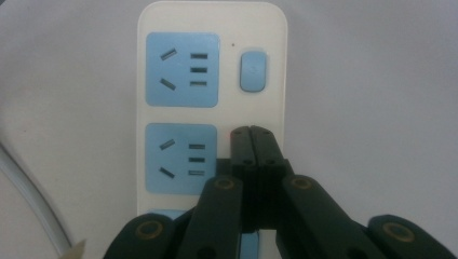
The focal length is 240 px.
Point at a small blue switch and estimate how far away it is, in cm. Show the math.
Pixel: (253, 62)
Opposite edges: (252, 92), (254, 51)
Size in the image = sqrt((254 - 252)**2 + (92 - 51)**2) = 41 px
Physical size ~ 1.9 cm
Depth = focal length * physical size / size in the image = 240 * 1.9 / 41 = 11.1 cm
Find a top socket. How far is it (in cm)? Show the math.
Pixel: (182, 78)
Opposite edges: (182, 32), (182, 106)
Size in the image = 106 - 32 = 74 px
Physical size ~ 3.4 cm
Depth = focal length * physical size / size in the image = 240 * 3.4 / 74 = 11.0 cm
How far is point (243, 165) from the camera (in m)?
0.075
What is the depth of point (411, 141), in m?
0.136
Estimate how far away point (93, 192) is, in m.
0.144
